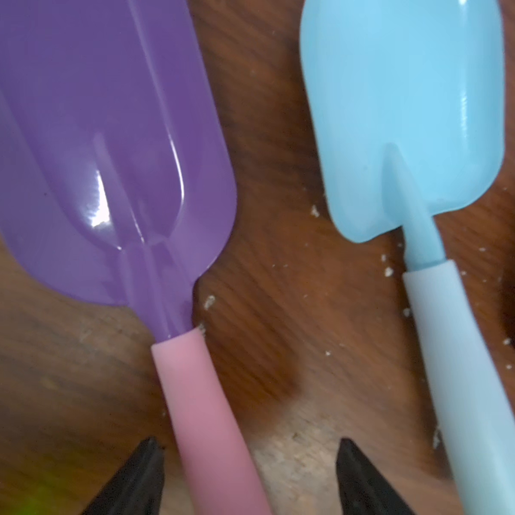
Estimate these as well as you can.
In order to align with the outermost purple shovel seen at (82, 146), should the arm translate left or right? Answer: Left
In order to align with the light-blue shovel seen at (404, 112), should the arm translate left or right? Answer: Right
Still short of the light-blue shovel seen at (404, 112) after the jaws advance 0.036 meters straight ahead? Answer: Yes
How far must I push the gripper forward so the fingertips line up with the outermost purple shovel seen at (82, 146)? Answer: 3.5 centimeters
